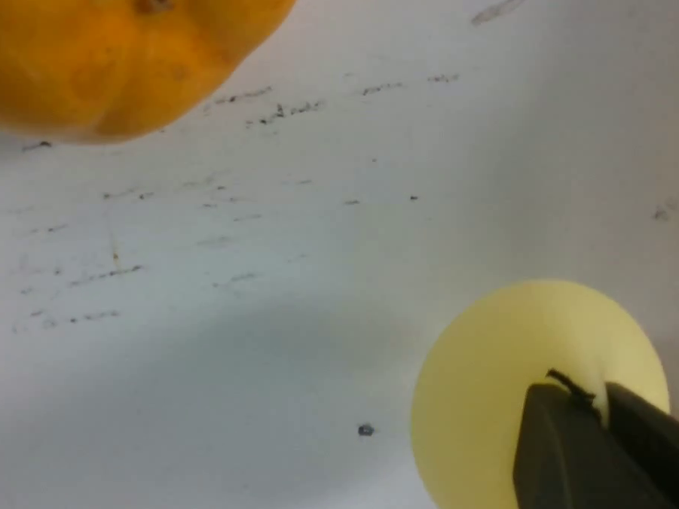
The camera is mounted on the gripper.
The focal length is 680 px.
The spot at pixel [472, 68] is at a depth of 170 mm.
The camera depth at the spot at pixel [514, 229] is 177 mm.
The camera is separated from the spot at pixel [510, 386] by 123 mm.
The spot at pixel [528, 368] has a depth from the camera of 121 mm.
The image puts the spot at pixel [5, 266] at a depth of 161 mm.
The image puts the spot at pixel [672, 36] at a depth of 176 mm.
Between the spot at pixel [5, 266] and the spot at pixel [672, 36], the distance is 174 mm.
